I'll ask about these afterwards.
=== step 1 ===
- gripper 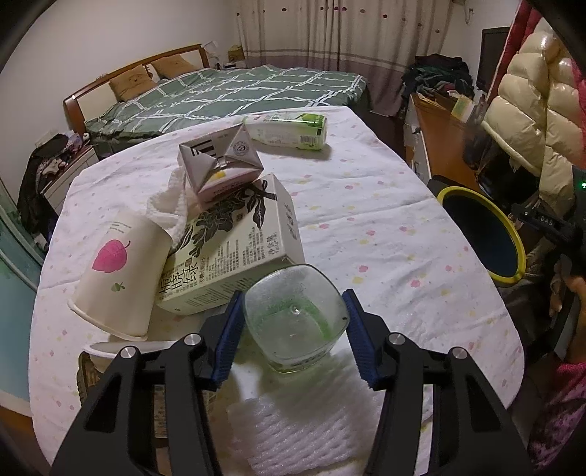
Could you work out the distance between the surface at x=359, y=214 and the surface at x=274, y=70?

About 228.1 centimetres.

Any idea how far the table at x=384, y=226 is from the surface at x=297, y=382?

About 17.8 centimetres.

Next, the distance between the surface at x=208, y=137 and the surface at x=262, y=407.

About 19.0 centimetres.

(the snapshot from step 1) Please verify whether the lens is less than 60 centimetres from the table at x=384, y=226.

Yes.

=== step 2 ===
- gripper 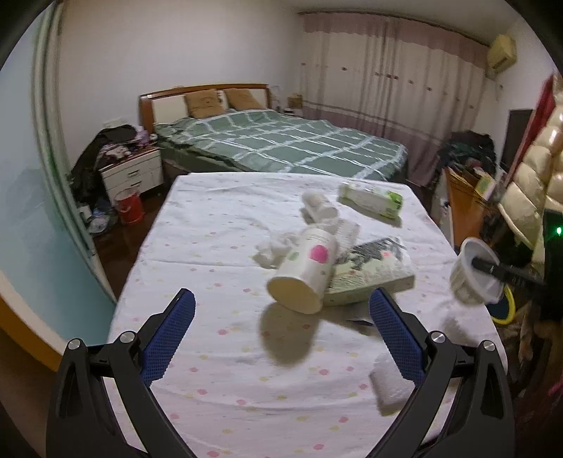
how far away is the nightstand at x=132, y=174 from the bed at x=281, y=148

About 132.7 centimetres.

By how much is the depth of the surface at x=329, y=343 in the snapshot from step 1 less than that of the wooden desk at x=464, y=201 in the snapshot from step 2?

96.3 centimetres.

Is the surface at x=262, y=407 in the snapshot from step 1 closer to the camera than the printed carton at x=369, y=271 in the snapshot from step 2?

Yes.

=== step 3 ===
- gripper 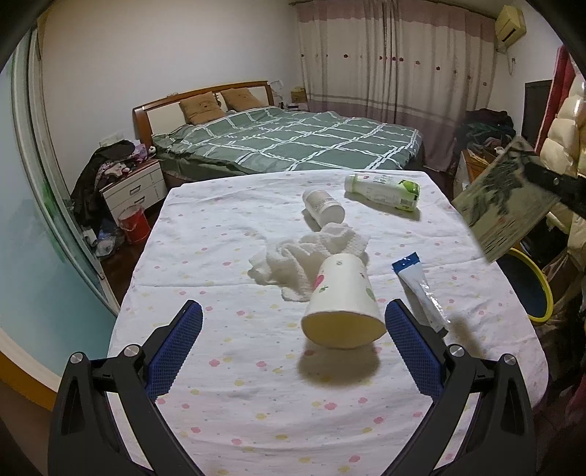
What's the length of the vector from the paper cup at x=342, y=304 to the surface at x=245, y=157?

About 120.2 centimetres.

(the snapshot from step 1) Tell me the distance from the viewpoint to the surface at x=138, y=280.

About 12.7 centimetres.

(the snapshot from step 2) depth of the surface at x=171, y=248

About 33.2 centimetres.

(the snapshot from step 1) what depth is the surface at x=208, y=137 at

About 13.3 centimetres.

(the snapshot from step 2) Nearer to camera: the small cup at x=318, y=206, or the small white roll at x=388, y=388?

The small white roll.

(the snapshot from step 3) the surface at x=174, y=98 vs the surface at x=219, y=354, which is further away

The surface at x=174, y=98.

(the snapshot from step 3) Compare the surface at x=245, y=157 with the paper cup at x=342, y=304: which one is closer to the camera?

The paper cup at x=342, y=304.

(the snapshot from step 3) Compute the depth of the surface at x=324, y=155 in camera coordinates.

About 114.4 centimetres.

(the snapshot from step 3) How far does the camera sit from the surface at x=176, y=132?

About 183.5 centimetres.

